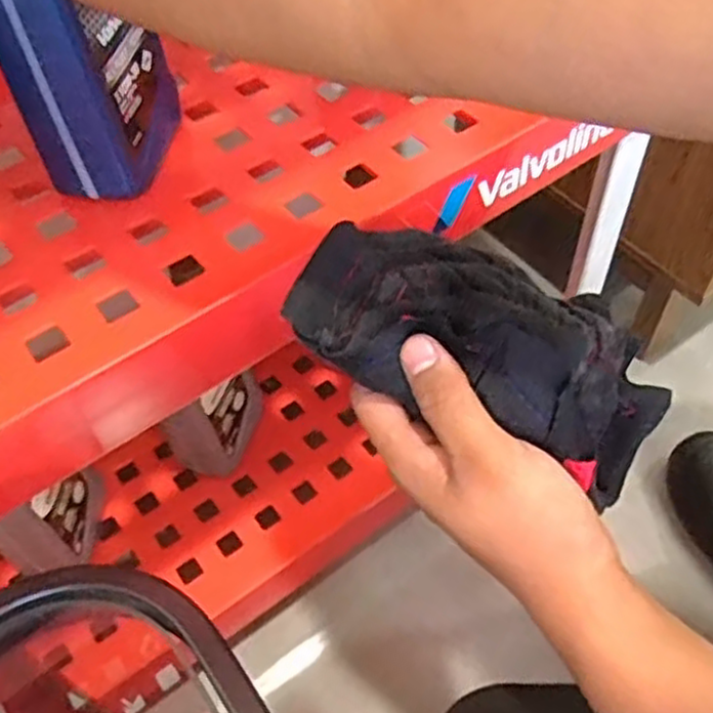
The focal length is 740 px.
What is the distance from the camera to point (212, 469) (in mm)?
751

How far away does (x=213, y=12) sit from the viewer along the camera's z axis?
241mm

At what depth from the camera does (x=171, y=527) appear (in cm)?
72.5

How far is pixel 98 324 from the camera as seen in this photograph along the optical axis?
428mm

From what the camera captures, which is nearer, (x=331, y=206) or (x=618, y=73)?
(x=618, y=73)

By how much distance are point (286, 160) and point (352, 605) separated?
19.24 inches

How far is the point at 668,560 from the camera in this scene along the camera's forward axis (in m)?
0.80

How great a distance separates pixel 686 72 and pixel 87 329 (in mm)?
347

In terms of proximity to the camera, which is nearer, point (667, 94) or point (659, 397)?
point (667, 94)

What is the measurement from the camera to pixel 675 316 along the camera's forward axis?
36.68 inches

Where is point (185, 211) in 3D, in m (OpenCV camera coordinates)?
(-0.110, -0.093, 0.479)

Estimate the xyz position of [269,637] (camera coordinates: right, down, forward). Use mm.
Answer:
(-90, 291, 768)

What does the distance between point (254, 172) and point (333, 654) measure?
1.660ft

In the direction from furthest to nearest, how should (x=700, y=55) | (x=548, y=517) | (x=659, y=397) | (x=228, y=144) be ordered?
1. (x=228, y=144)
2. (x=659, y=397)
3. (x=548, y=517)
4. (x=700, y=55)

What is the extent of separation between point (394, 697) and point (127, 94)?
1.951ft

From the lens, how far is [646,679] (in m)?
0.28

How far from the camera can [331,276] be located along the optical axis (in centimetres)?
35.6

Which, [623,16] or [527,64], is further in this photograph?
[527,64]

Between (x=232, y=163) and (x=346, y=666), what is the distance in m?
0.52

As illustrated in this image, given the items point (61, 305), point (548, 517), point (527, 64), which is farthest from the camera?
point (61, 305)

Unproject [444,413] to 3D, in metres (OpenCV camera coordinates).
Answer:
(0.036, 0.023, 0.305)

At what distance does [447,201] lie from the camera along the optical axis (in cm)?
45.5
